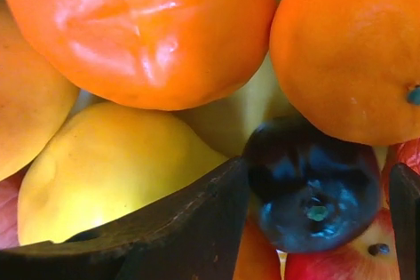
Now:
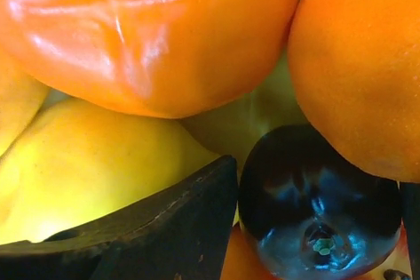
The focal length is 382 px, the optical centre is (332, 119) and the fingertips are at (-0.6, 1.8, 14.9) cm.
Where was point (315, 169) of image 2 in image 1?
[306, 146]
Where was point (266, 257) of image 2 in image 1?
[267, 228]
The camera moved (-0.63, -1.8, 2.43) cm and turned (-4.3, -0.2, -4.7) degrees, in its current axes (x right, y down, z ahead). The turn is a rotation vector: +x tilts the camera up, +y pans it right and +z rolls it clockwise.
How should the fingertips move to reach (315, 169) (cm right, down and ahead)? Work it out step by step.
Match in image 1: (306, 146)
Lens distortion: small
Corrected for the turn = (306, 146) rotated by (4.3, 0.2, 4.7) degrees = (306, 115)
Parallax in y = 115 - 169 = -54 px
Pixels from centre = 115 - 119 = -4 px
Depth = (focal length · move down - pixels from centre · move ahead) / parallax = (382 · (-1.8) - (-4) · 2.43) / (-54) = (-687.6 - (-9.72)) / (-54) = -677.88 / (-54) = 12.6 cm
Right of the camera = (x - centre x) · depth / focal length = (315 - 332) · 12.6 / 382 = -0.6 cm
Down from the camera = (y - centre y) · depth / focal length = (169 - 119) · 12.6 / 382 = 1.6 cm
Offset = (right, down, depth) - fingertips = (-0.6, 1.6, 12.6) - (-0.6, 1.8, 14.9) = (0.0, -0.2, -2.3) cm
Is that point where the fingertips would close? no
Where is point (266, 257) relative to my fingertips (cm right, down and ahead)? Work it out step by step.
Match in image 1: (267, 228)
Lens distortion: small
Corrected for the turn = (267, 228) rotated by (4.3, 0.2, 4.7) degrees = (262, 192)
Parallax in y = 192 - 257 = -65 px
Pixels from centre = 192 - 119 = 73 px
Depth = (focal length · move down - pixels from centre · move ahead) / parallax = (382 · (-1.8) - 73 · 2.43) / (-65) = (-687.6 - 177.39) / (-65) = -864.99 / (-65) = 13.3 cm
Right of the camera = (x - centre x) · depth / focal length = (266 - 332) · 13.3 / 382 = -2.3 cm
Down from the camera = (y - centre y) · depth / focal length = (257 - 119) · 13.3 / 382 = 4.8 cm
Offset = (right, down, depth) - fingertips = (-2.3, 4.8, 13.3) - (-0.6, 1.8, 14.9) = (-1.7, 3.0, -1.6) cm
Is that point where the fingertips would close? maybe
